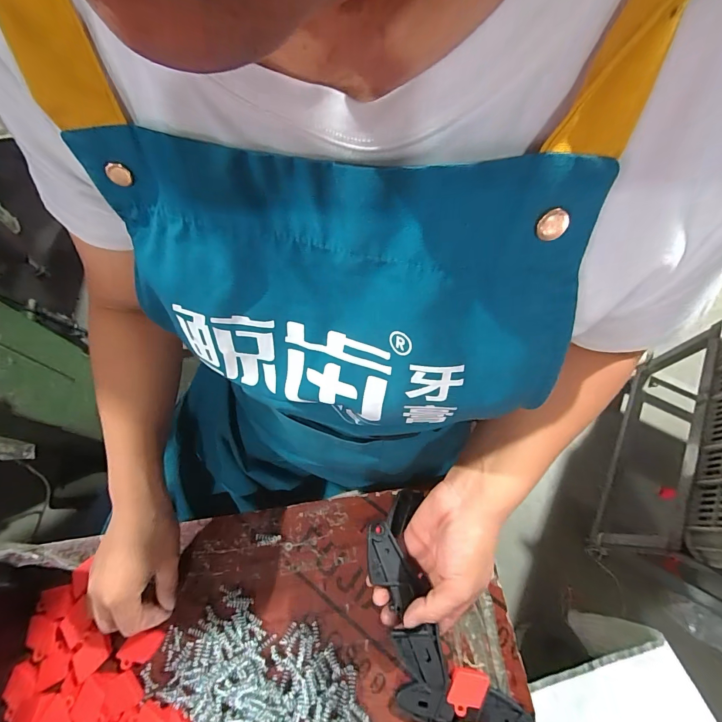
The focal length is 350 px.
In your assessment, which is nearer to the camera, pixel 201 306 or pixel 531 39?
pixel 531 39

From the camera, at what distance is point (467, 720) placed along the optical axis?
33.9 cm

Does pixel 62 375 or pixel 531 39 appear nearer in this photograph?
pixel 531 39

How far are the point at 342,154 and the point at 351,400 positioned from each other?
128 millimetres

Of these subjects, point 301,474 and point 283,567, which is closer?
point 283,567

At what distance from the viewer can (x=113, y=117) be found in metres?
0.161

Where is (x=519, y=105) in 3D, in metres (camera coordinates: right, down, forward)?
(0.056, -0.091, 0.123)

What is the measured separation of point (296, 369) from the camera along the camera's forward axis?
225 mm

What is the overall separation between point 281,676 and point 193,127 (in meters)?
0.469

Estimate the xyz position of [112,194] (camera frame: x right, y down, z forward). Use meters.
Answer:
(-0.138, -0.092, 0.190)

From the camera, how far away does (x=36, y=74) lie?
0.148 meters

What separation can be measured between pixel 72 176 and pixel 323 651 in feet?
1.526

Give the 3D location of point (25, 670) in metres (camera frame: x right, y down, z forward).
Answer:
(-0.346, 0.319, 0.361)

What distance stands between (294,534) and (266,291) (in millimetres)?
323

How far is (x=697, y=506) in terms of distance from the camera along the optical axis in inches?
28.65

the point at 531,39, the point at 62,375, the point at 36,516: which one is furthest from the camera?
the point at 36,516

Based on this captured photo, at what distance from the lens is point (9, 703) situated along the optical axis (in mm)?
344

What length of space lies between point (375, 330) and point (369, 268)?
3.5cm

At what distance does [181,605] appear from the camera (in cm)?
38.5

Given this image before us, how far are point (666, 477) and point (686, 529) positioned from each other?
451 millimetres

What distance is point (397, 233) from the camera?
15.1 centimetres

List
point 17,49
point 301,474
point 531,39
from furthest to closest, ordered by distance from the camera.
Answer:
point 301,474 > point 17,49 > point 531,39

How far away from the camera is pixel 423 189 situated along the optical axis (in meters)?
0.135
